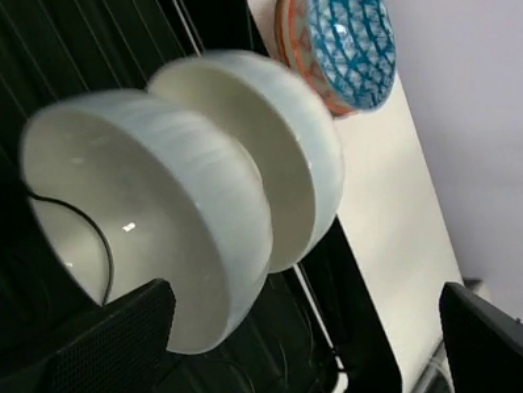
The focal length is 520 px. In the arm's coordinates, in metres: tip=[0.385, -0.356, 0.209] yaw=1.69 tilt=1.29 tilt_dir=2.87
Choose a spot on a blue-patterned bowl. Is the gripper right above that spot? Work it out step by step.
Blue-patterned bowl: pixel (337, 28)
Spot straight below the gripper: (30, 305)
Error right in the picture ≈ 0.201 m
Error up in the picture ≈ 0.245 m
Picture right, in the arm's axes = (cos(yaw), sin(yaw)) = (cos(1.69), sin(1.69)) = (-0.119, 0.993)
Picture up, in the arm's axes = (-sin(yaw), cos(yaw)) = (-0.993, -0.119)
Move = error right × picture right + error up × picture up = 0.201 × (-0.119, 0.993) + 0.245 × (-0.993, -0.119) = (-0.267, 0.170) m
Goal = tip + move = (0.385, -0.356) + (-0.267, 0.170) = (0.118, -0.186) m
Length of the move = √((-0.267)² + 0.170²) = 0.317 m
Lined up (within 0.02 m)? 0.317 ≥ 0.02, so no
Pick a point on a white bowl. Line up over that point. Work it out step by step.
White bowl: pixel (171, 189)
Spot straight below the gripper: (30, 305)
Error right in the picture ≈ -0.012 m (as if seen from straight overhead; perspective puts the point's pixel right of the landing spot)
Error up in the picture ≈ 0.037 m
Picture right, in the arm's axes = (cos(yaw), sin(yaw)) = (cos(1.69), sin(1.69)) = (-0.119, 0.993)
Picture up, in the arm's axes = (-sin(yaw), cos(yaw)) = (-0.993, -0.119)
Move = error right × picture right + error up × picture up = -0.012 × (-0.119, 0.993) + 0.037 × (-0.993, -0.119) = (-0.035, -0.016) m
Goal = tip + move = (0.385, -0.356) + (-0.035, -0.016) = (0.350, -0.372) m
Length of the move = √((-0.035)² + (-0.016)²) = 0.038 m
Lined up before the move (within 0.02 m)? 0.038 ≥ 0.02, so no
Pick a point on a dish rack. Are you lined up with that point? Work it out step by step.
Dish rack: pixel (36, 8)
Spot straight below the gripper: (30, 305)
Error right in the picture ≈ -0.020 m
Error up in the picture ≈ 0.151 m
Picture right, in the arm's axes = (cos(yaw), sin(yaw)) = (cos(1.69), sin(1.69)) = (-0.119, 0.993)
Picture up, in the arm's axes = (-sin(yaw), cos(yaw)) = (-0.993, -0.119)
Move = error right × picture right + error up × picture up = -0.020 × (-0.119, 0.993) + 0.151 × (-0.993, -0.119) = (-0.148, -0.038) m
Goal = tip + move = (0.385, -0.356) + (-0.148, -0.038) = (0.237, -0.394) m
Length of the move = √((-0.148)² + (-0.038)²) = 0.153 m
Lined up (within 0.02 m)? 0.153 ≥ 0.02, so no
